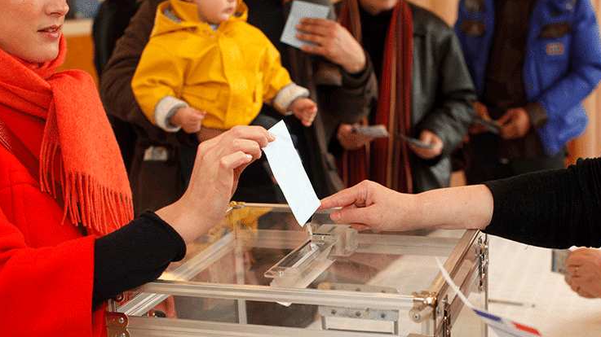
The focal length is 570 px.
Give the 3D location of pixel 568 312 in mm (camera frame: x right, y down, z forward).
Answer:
(741, 398, 1561)

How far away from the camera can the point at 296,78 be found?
158cm

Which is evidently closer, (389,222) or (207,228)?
(207,228)

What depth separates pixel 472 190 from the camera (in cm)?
111

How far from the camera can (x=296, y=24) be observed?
153cm

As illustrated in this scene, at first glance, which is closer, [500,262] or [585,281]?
[585,281]

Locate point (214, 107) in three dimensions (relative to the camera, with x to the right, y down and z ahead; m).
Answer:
(-0.21, -0.15, 1.37)

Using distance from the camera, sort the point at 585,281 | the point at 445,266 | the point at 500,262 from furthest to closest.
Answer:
the point at 500,262 > the point at 585,281 > the point at 445,266

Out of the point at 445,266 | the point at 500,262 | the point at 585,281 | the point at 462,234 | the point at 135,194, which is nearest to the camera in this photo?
the point at 445,266

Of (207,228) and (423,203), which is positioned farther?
(423,203)

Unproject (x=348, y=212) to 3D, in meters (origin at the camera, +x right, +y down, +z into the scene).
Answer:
(0.09, 0.08, 1.03)

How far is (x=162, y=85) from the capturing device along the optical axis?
135 centimetres

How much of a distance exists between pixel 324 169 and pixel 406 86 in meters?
0.71

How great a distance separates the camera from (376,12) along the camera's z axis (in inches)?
87.4

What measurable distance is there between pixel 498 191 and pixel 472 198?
58mm

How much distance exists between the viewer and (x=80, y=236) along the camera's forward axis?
95 centimetres

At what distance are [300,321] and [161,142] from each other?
74 centimetres

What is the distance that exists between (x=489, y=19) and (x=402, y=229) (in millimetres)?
1799

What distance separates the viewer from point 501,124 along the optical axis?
99.1 inches

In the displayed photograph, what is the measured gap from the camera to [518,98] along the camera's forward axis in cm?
251

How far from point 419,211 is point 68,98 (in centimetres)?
66

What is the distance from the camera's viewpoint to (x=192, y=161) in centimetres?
148

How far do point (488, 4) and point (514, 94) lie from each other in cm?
42
